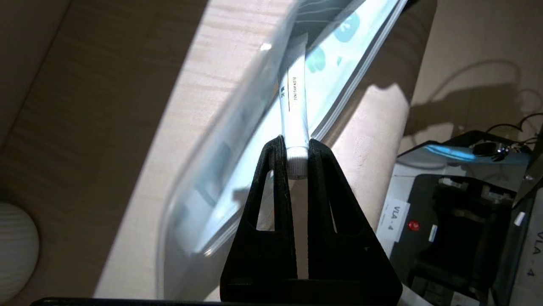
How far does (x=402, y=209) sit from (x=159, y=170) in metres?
0.639

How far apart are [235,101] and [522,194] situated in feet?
1.511

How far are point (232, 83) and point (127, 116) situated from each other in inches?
4.18

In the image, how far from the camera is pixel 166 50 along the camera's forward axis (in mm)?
271

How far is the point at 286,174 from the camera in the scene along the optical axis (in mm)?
107

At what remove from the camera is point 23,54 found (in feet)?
0.880

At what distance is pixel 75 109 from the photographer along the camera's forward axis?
273 millimetres

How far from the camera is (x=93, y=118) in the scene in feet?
0.883

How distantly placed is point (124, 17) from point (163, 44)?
5.6 cm

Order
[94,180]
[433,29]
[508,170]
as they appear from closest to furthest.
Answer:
[94,180] < [508,170] < [433,29]

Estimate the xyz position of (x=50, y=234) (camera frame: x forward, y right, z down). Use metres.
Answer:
(0.255, -0.203, 0.072)

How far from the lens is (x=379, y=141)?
234mm

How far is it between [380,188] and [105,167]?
251 mm

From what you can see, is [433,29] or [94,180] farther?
[433,29]

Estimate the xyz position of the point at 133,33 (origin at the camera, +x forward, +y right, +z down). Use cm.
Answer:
(27.9, -13.8, -12.6)

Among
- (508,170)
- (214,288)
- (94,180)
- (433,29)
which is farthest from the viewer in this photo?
(433,29)

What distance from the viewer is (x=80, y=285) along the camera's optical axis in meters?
0.243

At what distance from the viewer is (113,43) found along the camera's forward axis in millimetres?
280

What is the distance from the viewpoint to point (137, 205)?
0.816 ft

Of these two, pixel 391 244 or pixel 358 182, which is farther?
pixel 391 244

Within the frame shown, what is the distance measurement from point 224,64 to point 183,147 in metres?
0.087

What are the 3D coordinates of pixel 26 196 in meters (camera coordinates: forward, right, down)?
(0.265, -0.234, 0.038)

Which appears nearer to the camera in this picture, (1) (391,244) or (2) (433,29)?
(1) (391,244)
